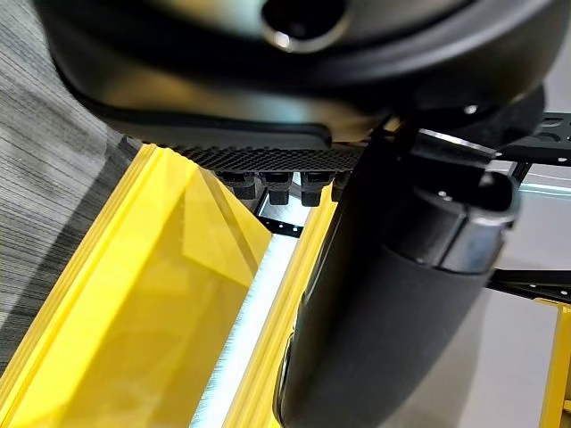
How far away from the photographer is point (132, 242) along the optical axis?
49.7 cm

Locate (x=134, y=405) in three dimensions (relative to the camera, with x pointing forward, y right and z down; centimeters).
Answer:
(56.7, -34.7, 37.9)

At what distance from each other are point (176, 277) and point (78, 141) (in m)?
0.344

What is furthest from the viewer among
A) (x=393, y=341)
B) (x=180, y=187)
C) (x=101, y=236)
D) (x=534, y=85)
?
(x=180, y=187)

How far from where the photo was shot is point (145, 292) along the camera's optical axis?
537mm

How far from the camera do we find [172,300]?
593 millimetres

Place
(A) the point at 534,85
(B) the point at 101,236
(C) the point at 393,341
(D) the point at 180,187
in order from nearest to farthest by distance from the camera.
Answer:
1. (A) the point at 534,85
2. (C) the point at 393,341
3. (B) the point at 101,236
4. (D) the point at 180,187

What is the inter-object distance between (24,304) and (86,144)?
1.128ft

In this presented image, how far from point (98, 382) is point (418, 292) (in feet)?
2.112

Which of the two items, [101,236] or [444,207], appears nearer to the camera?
[444,207]

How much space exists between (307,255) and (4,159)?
58.0cm

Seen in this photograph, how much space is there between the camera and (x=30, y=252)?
20.93 inches

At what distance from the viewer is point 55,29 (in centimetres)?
4.7

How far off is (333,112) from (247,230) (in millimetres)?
715

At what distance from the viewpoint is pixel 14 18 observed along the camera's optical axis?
0.441 metres

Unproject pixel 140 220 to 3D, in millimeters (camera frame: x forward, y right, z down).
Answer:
(501, -294, -8)

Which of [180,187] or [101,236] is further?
[180,187]

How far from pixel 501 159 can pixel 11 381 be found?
0.754 meters

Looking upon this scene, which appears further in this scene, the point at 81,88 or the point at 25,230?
the point at 25,230

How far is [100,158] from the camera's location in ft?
1.944

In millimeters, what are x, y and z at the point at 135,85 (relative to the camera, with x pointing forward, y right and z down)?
(54, -33, -28)

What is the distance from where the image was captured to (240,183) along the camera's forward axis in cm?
14.9

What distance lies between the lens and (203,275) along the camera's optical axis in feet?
2.141
